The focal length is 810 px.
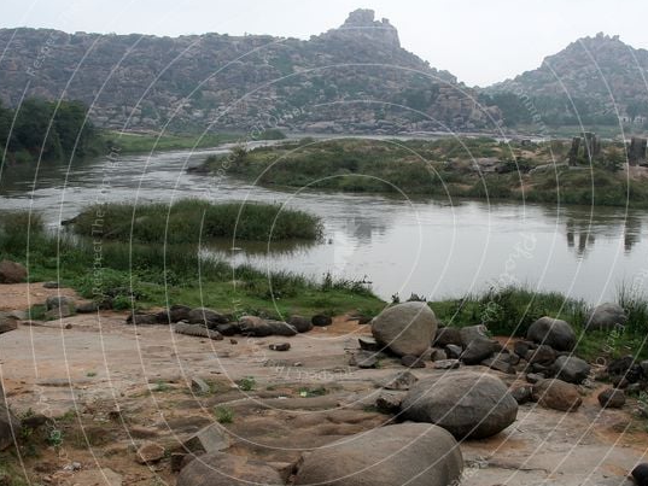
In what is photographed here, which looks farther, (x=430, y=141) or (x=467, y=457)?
(x=430, y=141)

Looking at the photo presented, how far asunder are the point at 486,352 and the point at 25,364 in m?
6.46

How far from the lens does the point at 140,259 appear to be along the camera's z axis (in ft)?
67.0

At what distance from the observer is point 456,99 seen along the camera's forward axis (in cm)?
5457

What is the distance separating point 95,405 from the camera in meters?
9.00

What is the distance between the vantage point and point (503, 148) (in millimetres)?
56918

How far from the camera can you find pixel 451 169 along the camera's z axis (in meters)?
51.1

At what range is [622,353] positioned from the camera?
39.9 feet

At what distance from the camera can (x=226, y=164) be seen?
48.2 meters

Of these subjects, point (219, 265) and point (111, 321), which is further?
point (219, 265)

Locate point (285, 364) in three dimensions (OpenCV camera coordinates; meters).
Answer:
(-0.55, 1.75, 11.52)

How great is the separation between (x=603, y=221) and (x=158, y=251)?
21960 millimetres

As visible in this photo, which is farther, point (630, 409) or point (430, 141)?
point (430, 141)

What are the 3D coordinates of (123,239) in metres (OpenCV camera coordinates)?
(-6.46, -0.11, 26.26)

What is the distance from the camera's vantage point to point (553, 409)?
973 centimetres

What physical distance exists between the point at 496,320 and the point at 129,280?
7.93 meters

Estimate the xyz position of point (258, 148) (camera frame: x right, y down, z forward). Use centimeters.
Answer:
(-449, -648, 5630)

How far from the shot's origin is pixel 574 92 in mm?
74670

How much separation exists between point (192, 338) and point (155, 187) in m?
33.0

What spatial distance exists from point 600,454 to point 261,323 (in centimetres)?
685

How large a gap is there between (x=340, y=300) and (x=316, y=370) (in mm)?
6179

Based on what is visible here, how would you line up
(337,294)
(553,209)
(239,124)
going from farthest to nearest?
(239,124) → (553,209) → (337,294)

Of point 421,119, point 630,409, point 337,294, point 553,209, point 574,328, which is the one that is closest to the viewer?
point 630,409
